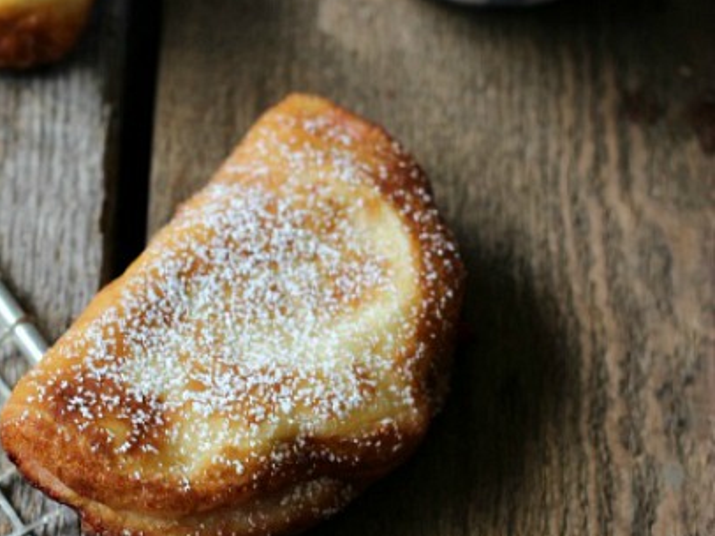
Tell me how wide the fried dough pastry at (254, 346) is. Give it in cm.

About 6.4 centimetres

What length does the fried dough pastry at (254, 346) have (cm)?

About 9.6 centimetres

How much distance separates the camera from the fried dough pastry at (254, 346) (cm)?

About 48.2 centimetres

